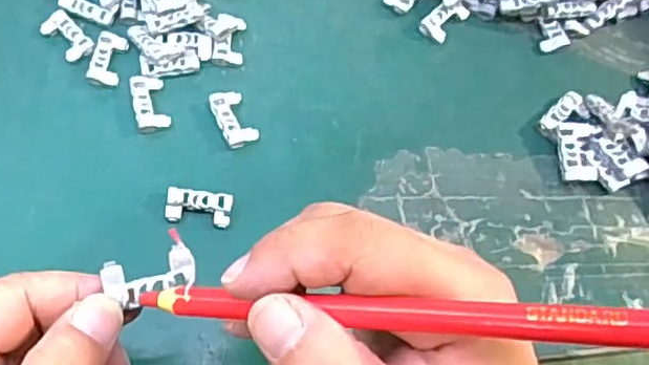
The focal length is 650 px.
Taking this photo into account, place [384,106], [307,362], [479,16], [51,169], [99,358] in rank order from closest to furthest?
[307,362]
[99,358]
[51,169]
[384,106]
[479,16]

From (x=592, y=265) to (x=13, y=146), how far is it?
28.2 centimetres

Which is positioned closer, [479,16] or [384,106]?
[384,106]

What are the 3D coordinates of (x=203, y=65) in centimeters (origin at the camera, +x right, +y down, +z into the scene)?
(-6.3, -6.1, 33.2)

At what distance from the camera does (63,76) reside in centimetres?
31.7

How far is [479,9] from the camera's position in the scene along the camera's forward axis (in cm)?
38.0

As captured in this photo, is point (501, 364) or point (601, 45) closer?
point (501, 364)

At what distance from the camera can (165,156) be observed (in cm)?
30.8

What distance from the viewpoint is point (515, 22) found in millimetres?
386

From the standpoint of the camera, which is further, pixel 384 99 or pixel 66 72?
pixel 384 99

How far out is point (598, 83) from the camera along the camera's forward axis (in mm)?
374

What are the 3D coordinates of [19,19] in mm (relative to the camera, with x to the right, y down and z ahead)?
(-164, -88, 325)

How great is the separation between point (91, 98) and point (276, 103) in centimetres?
9.5

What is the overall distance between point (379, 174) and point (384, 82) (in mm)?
55

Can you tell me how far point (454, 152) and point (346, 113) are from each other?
5.8cm

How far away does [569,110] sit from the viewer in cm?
35.9

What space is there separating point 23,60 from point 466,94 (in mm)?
234

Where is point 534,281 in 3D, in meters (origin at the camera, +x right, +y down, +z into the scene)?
(0.095, 0.045, 0.320)

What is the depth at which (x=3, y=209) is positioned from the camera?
0.282 metres

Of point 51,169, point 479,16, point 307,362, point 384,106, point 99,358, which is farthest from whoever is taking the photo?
point 479,16

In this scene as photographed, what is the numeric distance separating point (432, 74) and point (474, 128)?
0.037 m

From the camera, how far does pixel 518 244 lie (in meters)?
0.324

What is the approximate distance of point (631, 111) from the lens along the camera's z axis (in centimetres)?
36.1
